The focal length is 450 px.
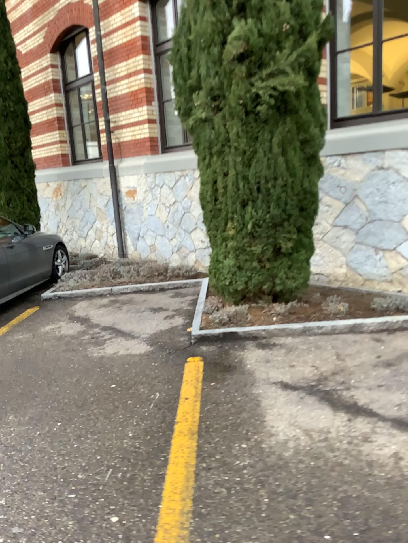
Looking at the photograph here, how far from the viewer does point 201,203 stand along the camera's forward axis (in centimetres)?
431

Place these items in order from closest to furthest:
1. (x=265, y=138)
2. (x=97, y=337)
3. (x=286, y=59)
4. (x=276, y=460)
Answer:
(x=276, y=460) → (x=286, y=59) → (x=265, y=138) → (x=97, y=337)

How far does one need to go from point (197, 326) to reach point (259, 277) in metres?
0.73

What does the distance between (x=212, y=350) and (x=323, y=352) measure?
3.00 ft

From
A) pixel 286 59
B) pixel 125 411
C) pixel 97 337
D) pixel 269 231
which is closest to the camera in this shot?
pixel 125 411

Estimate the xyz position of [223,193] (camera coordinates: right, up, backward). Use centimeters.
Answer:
(18, 66, -409)

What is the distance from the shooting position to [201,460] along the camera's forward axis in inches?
91.7

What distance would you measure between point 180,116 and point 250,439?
2.93 metres

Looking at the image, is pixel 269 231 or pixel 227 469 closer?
pixel 227 469

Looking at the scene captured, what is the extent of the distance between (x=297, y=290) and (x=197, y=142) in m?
1.72

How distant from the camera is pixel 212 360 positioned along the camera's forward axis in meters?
3.63

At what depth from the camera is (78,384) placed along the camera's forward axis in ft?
11.2

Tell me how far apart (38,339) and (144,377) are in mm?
1598

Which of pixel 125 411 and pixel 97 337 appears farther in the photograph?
pixel 97 337

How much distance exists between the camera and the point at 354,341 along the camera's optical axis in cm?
368

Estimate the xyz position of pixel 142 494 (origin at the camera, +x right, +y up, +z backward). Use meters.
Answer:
(-0.29, -1.08, -2.12)

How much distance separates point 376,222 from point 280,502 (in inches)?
138

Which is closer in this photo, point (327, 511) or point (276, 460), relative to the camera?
point (327, 511)

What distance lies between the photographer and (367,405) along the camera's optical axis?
2.70m

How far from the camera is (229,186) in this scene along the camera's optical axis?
158 inches

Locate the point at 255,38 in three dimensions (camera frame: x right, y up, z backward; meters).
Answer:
(0.41, 1.80, -3.56)

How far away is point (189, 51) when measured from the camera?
3.94m

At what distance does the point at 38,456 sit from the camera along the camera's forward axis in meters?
2.52
